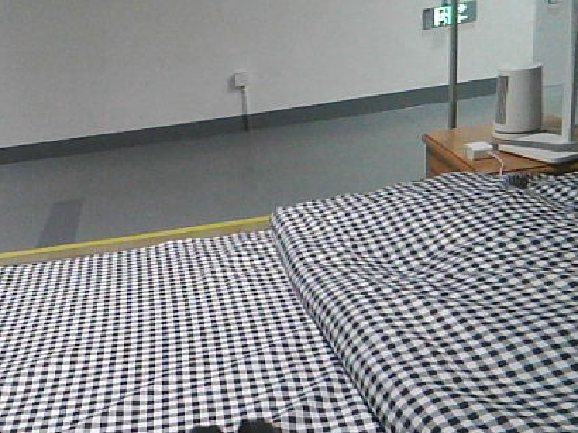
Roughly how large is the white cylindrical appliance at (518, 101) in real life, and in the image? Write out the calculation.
Actual size: about 17.3 cm
Edge pixels: (518, 68), (518, 134)
Apparent size = 134 - 68 = 66 px
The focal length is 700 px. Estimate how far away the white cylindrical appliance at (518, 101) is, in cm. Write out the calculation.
Distance = focal length * actual size / apparent size = 700 * 17.3 / 66 = 183.5 cm
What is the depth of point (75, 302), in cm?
129.2
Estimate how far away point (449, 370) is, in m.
0.82
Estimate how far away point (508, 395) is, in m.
0.76
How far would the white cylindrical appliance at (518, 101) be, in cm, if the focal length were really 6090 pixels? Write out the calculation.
Distance = focal length * actual size / apparent size = 6090 * 17.3 / 66 = 1596.3 cm
